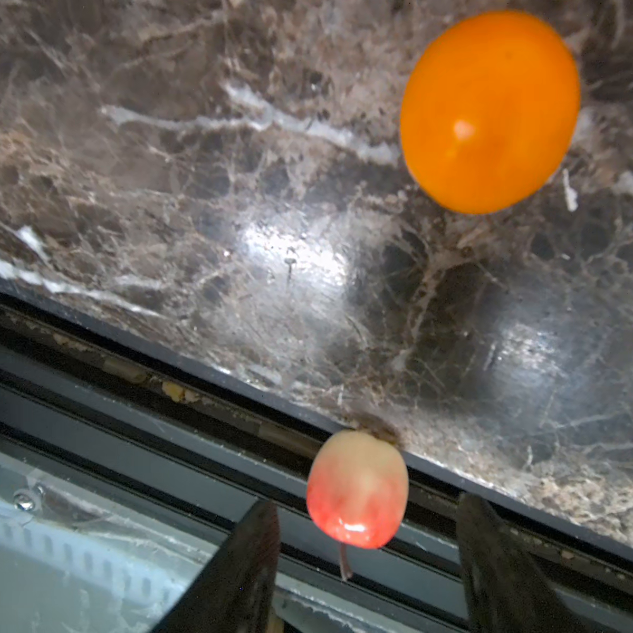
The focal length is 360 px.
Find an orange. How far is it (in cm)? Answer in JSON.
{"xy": [491, 102], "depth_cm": 5.8}
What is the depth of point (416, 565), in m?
0.148
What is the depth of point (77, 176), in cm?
10.7
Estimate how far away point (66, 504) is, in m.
0.164
